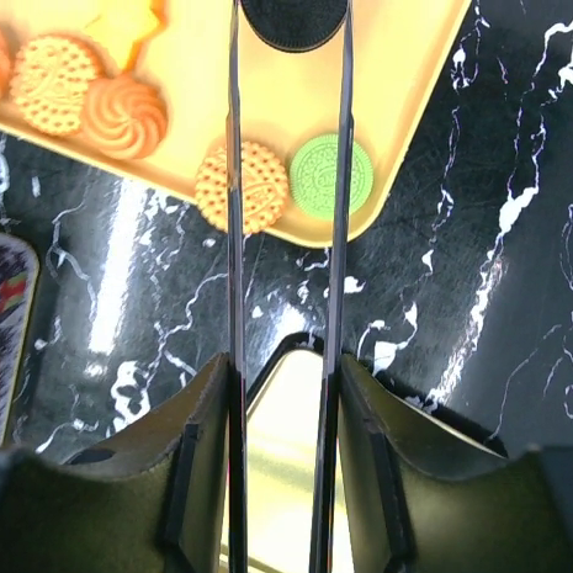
estimated width of the orange cookie at 56,68 (centimetres): 3.6
the orange cookie at 56,68 distance to camera (centimetres): 23.6
camera-to-orange tray at 403,40 distance (centimetres): 23.9
Euclidean distance the orange tray at 403,40 to the orange cookie at 56,68 (centimetres): 17.3
